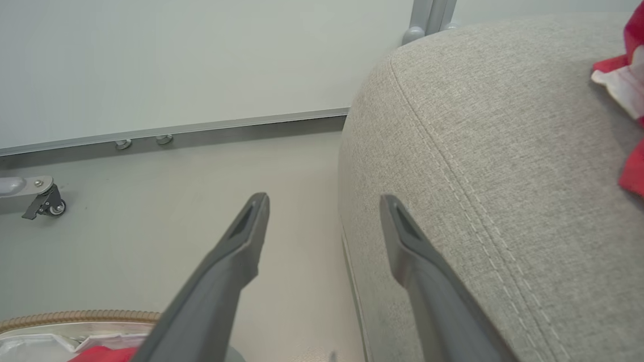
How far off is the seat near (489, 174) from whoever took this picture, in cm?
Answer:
~14.9 centimeters
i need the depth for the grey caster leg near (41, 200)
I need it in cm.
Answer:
~50.2 centimeters
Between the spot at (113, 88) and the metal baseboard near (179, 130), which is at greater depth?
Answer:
the metal baseboard near (179, 130)
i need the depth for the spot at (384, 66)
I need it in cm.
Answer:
~25.8 centimeters
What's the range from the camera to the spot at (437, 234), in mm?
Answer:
~154 millimeters
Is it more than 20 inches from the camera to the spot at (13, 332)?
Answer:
no
